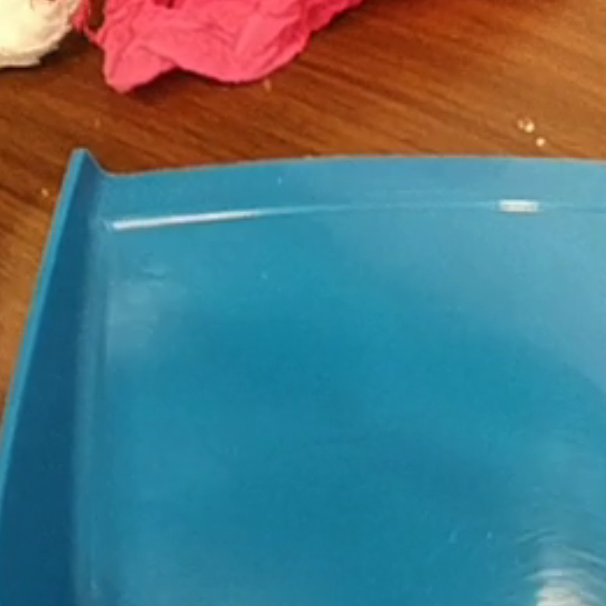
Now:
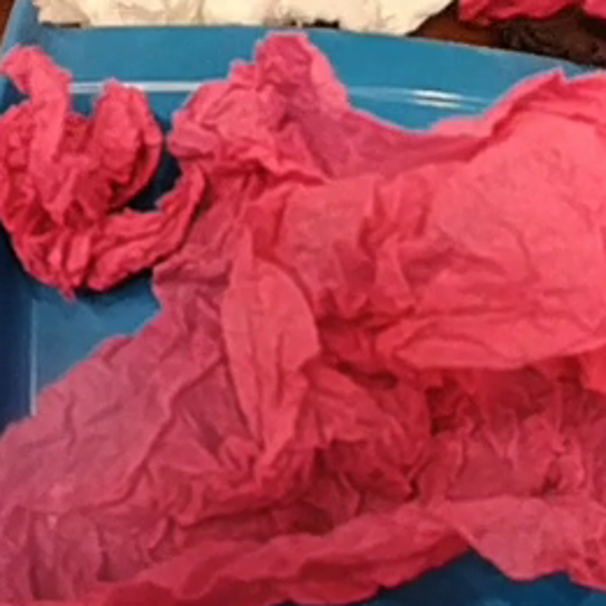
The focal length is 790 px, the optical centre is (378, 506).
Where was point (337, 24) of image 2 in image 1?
hidden
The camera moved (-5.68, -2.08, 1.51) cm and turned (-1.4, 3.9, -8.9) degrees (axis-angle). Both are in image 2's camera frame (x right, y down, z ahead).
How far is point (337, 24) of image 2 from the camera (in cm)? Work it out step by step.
Match in image 1: hidden, so can't triangulate
Estimated depth ~ 12.0 cm
